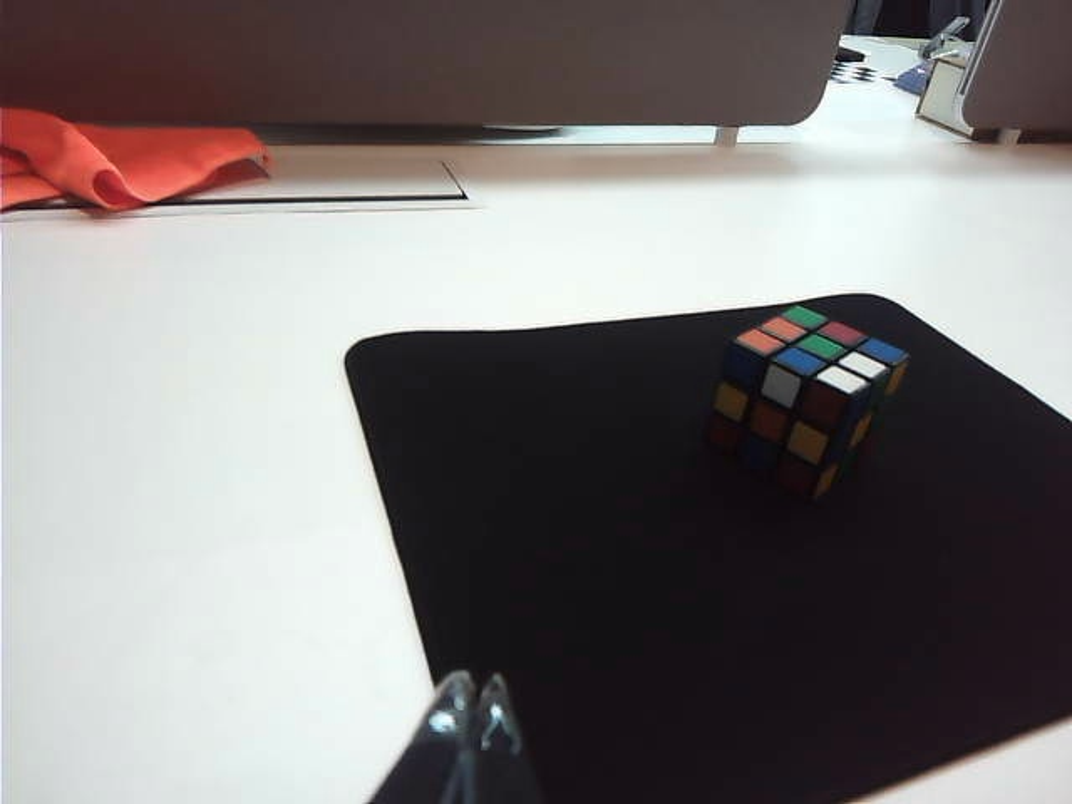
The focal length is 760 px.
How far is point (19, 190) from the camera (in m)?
0.506
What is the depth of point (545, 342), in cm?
42.2
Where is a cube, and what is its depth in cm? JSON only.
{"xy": [806, 386], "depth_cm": 30.8}
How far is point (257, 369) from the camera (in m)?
0.376
